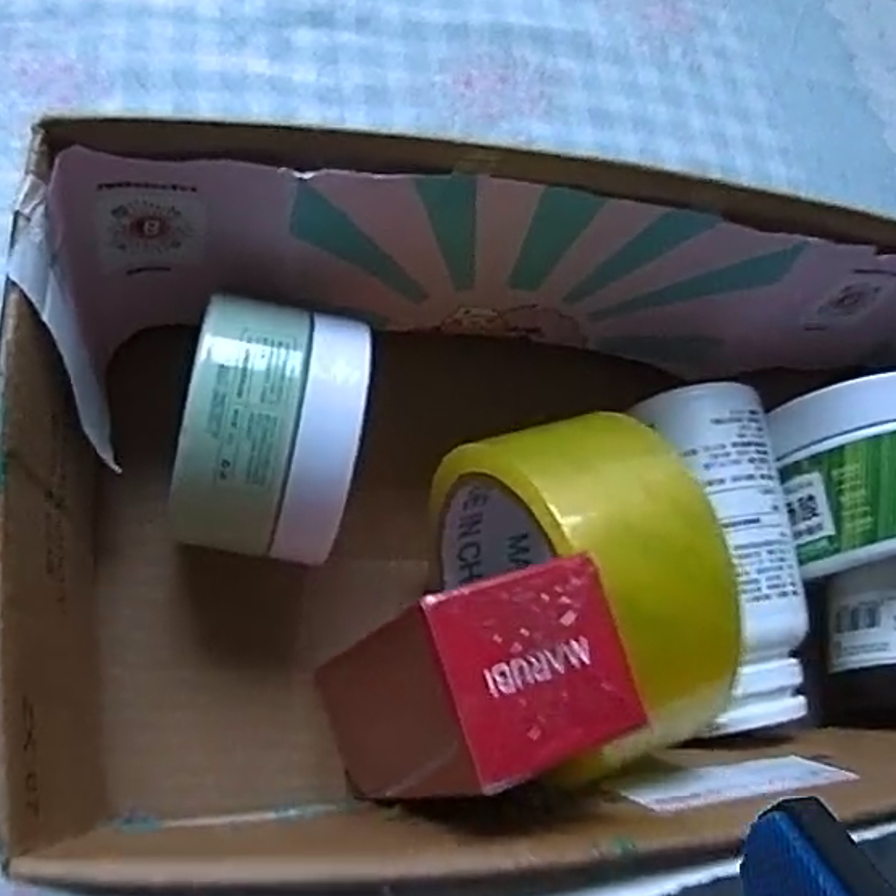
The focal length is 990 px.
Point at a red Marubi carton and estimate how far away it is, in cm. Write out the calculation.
Pixel: (492, 687)
Edges: (442, 592), (512, 788)
Size in pixels = √((512 − 442)² + (788 − 592)²) = 208 px
Real size ≈ 4.2 cm
Depth = focal length × real size ÷ size in pixels = 990 × 4.2 ÷ 208 = 20.0 cm
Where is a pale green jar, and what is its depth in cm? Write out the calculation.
Pixel: (274, 429)
Edges: (249, 556), (292, 309)
Size in pixels = √((292 − 249)² + (556 − 309)²) = 251 px
Real size ≈ 6.4 cm
Depth = focal length × real size ÷ size in pixels = 990 × 6.4 ÷ 251 = 25.2 cm
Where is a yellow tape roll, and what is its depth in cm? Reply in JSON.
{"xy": [613, 526], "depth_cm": 21.9}
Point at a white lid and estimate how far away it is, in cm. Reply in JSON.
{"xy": [763, 700], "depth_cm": 27.5}
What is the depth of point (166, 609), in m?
0.29
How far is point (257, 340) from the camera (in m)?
0.24
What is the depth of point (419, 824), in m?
0.22
